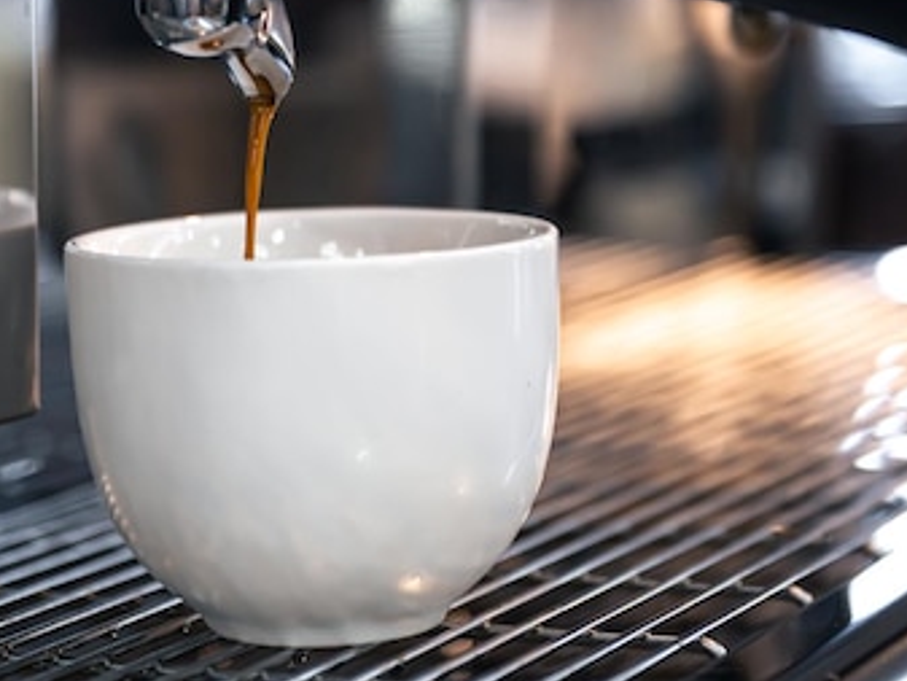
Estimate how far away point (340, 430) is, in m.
0.766
